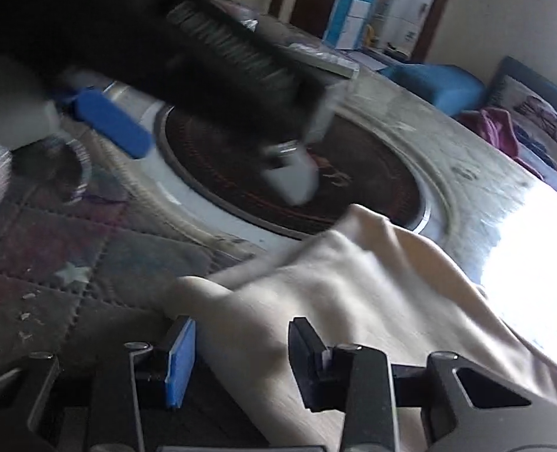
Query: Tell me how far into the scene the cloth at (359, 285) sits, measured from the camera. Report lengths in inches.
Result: 8.3 in
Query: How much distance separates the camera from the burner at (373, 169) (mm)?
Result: 375 mm
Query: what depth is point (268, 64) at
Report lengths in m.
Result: 0.104 m
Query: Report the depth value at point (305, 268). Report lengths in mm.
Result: 210 mm
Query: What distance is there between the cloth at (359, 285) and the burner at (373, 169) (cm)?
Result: 18.6 cm
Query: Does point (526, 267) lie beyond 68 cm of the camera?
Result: No
